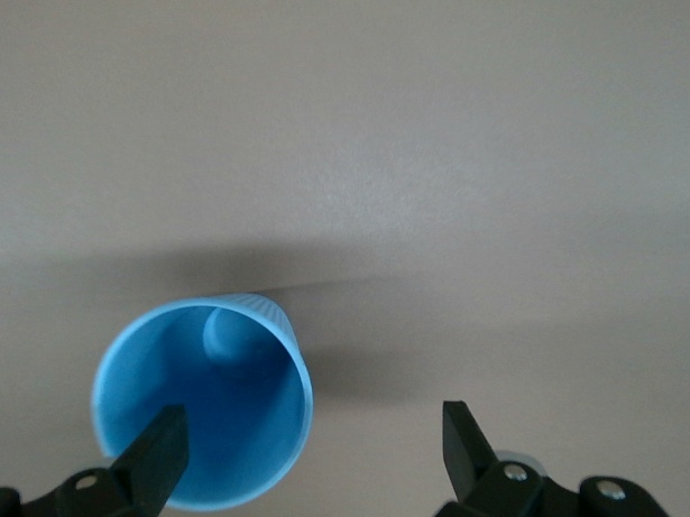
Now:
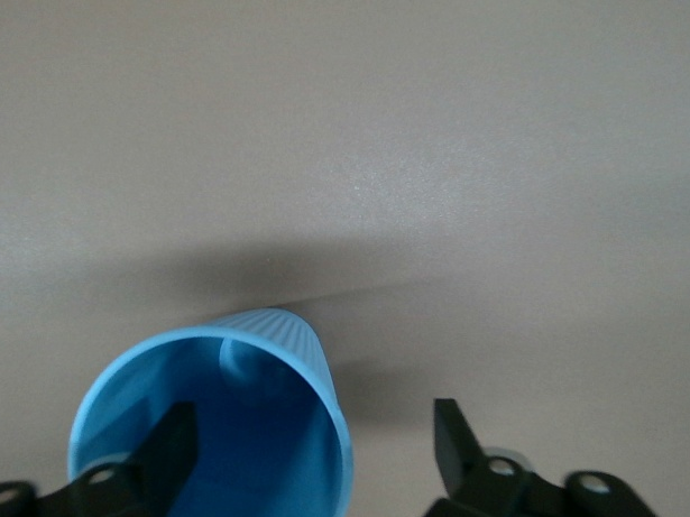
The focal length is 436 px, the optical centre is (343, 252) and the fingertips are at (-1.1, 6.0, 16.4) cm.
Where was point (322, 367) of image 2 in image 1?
[295, 343]
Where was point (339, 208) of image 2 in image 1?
[313, 212]
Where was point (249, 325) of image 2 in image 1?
[238, 301]
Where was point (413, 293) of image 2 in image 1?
[371, 287]
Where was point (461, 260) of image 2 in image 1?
[412, 262]
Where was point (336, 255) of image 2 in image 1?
[308, 252]
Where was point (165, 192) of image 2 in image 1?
[164, 189]
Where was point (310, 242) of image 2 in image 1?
[287, 240]
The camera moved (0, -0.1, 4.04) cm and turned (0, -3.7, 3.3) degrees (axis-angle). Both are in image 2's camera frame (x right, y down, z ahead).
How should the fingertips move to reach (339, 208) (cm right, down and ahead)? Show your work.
In image 1: (313, 212)
Lens distortion: small
Corrected for the turn = (313, 212) rotated by (0, 3.7, -3.3) degrees = (339, 213)
Parallax in y = 213 − 208 = 5 px, too small to triangulate
Depth ≈ 21.7 cm
Right of the camera = (x − centre x) × depth ÷ focal length = (339 − 343) × 21.7 ÷ 436 = -0.2 cm
Down from the camera = (y − centre y) × depth ÷ focal length = (208 − 252) × 21.7 ÷ 436 = -2.2 cm
Offset = (right, down, depth) − fingertips = (-0.2, -2.2, 21.7) − (-1.1, 6.0, 16.4) = (0.9, -8.2, 5.3) cm
Between the fingers? no
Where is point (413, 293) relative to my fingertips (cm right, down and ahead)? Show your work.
In image 1: (371, 287)
Lens distortion: small, but the shift is too small to rely on once the turn is undone
Depth ≈ 22.0 cm
Right of the camera = (x − centre x) × depth ÷ focal length = (413 − 343) × 22.0 ÷ 436 = 3.5 cm
Down from the camera = (y − centre y) × depth ÷ focal length = (293 − 252) × 22.0 ÷ 436 = 2.1 cm
Offset = (right, down, depth) − fingertips = (3.5, 2.1, 22.0) − (-1.1, 6.0, 16.4) = (4.6, -3.9, 5.6) cm
Between the fingers? no
